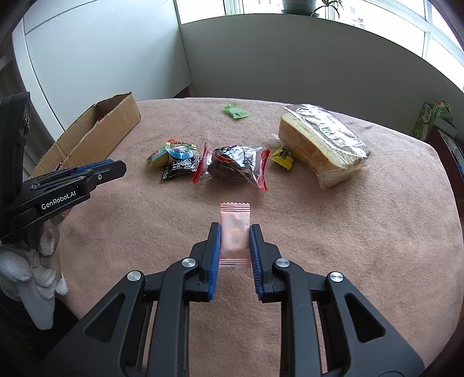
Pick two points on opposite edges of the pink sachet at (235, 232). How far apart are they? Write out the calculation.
Actual size ≈ 4.7 cm
Opposite edges: (235, 202), (235, 266)
Apparent size = 266 − 202 = 64 px
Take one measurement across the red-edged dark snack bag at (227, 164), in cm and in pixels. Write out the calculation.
Actual size ≈ 6.9 cm
Opposite edges: (200, 162), (264, 168)
Apparent size = √((264 − 200)² + (168 − 162)²) = 64 px
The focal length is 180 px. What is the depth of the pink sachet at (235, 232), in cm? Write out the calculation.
Depth = focal length × actual size ÷ apparent size = 180 × 4.7 ÷ 64 = 13.2 cm
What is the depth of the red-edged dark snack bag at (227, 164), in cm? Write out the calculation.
Depth = focal length × actual size ÷ apparent size = 180 × 6.9 ÷ 64 = 19.4 cm
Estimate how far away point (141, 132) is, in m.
0.291
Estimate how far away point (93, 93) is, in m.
0.345
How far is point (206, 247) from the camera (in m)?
0.088
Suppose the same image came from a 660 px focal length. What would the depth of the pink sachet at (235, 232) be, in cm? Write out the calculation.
Depth = focal length × actual size ÷ apparent size = 660 × 4.7 ÷ 64 = 48.5 cm
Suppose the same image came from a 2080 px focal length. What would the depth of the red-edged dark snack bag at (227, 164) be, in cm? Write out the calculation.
Depth = focal length × actual size ÷ apparent size = 2080 × 6.9 ÷ 64 = 224.2 cm
